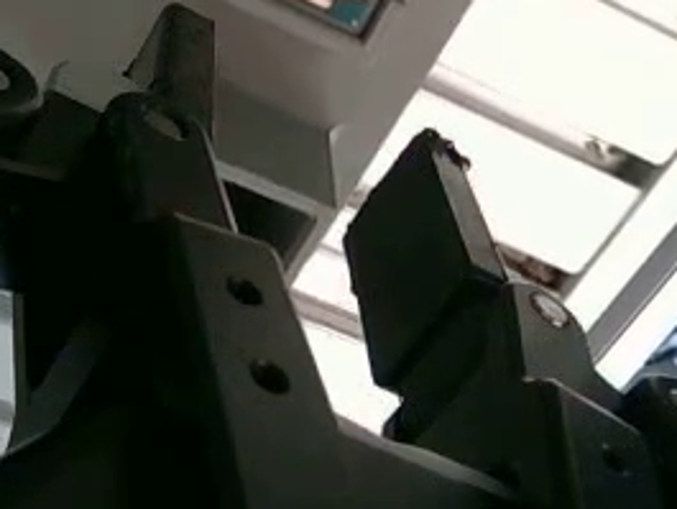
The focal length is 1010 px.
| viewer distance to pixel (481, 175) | 27.9 cm |
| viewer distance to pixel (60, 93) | 11.6 cm |
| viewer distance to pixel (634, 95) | 26.9 cm |
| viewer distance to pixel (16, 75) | 10.9 cm |
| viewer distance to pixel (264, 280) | 9.2 cm |
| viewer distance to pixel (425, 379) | 12.7 cm |
